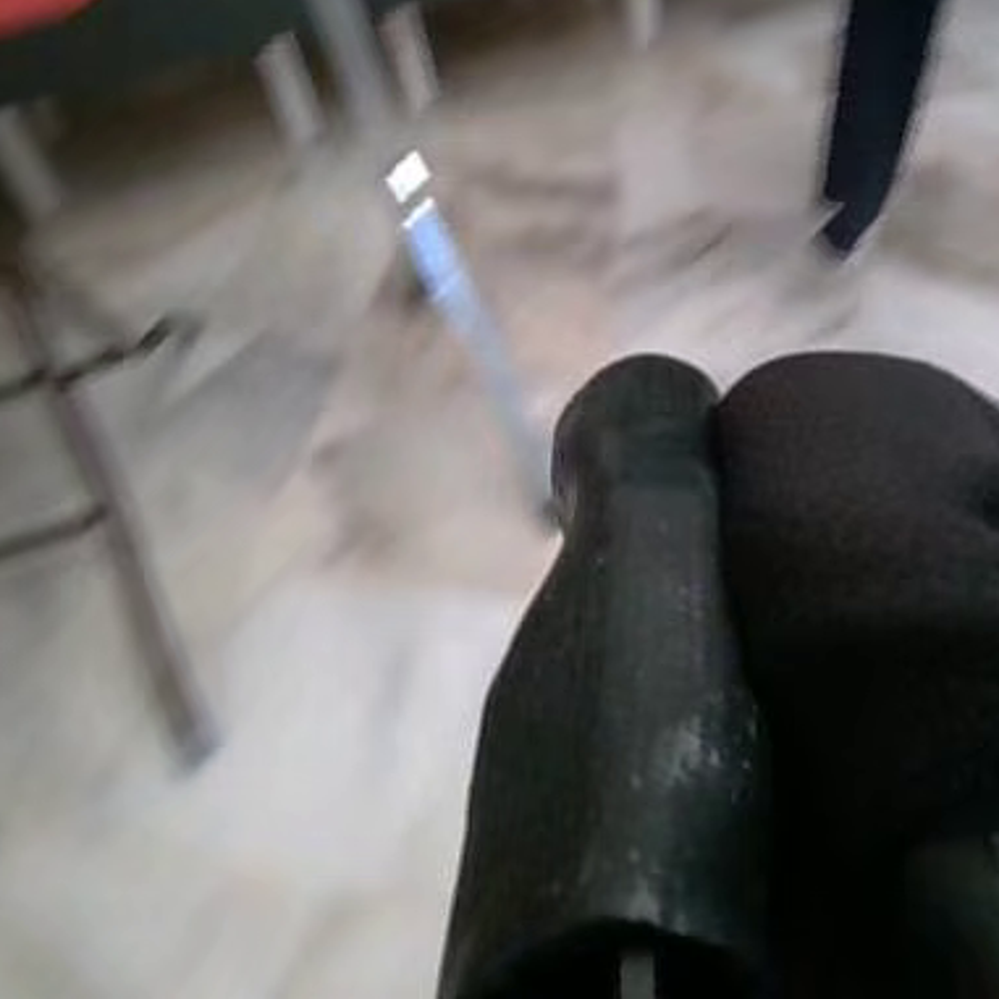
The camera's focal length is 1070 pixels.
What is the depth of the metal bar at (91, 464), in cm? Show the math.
Physical size ≈ 45.1 cm
Opposite edges: (12, 259), (204, 756)
Size in pixels = √((204 - 12)² + (756 - 259)²) = 533 px
Depth = focal length × physical size / size in pixels = 1070 × 45.1 / 533 = 90.5 cm
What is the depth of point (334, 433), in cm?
119.1
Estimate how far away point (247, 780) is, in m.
0.900
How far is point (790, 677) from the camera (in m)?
0.063
